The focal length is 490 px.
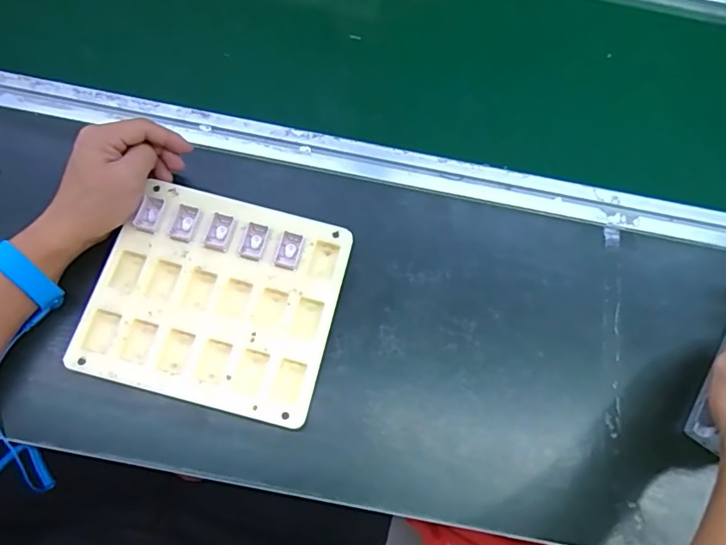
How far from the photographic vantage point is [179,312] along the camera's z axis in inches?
16.13

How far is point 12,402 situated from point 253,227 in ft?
0.782

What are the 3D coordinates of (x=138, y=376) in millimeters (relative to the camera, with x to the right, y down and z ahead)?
(-180, 84, 382)

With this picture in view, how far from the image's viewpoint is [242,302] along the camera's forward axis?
0.417 m

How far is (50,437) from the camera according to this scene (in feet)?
1.254

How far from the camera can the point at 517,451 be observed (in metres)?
0.420

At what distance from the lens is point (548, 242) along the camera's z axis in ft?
1.619

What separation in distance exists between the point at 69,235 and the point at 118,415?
0.506 ft

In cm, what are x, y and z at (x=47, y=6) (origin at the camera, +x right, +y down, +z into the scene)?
(-56.2, -47.3, 85.2)

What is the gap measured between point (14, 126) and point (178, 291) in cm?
25.3

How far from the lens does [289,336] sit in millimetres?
411

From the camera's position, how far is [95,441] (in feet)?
1.271

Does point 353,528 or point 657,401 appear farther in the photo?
point 353,528

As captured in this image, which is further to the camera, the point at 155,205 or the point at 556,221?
the point at 556,221

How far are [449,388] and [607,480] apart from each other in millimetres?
151

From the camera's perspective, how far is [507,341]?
0.451 metres

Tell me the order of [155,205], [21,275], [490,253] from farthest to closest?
[490,253] > [155,205] > [21,275]

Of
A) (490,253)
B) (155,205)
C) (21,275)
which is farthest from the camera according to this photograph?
(490,253)

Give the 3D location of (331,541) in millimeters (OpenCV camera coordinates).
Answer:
(-32, 271, 487)

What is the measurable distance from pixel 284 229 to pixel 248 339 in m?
0.102

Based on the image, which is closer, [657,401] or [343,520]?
[657,401]

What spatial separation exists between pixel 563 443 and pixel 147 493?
0.405 meters

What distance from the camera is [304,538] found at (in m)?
0.486
